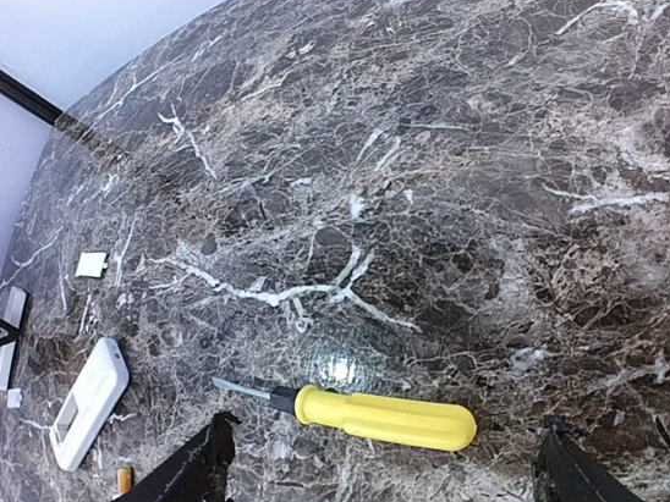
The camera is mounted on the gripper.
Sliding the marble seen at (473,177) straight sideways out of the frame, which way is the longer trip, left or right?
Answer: left
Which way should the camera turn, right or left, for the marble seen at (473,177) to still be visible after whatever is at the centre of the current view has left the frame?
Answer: right
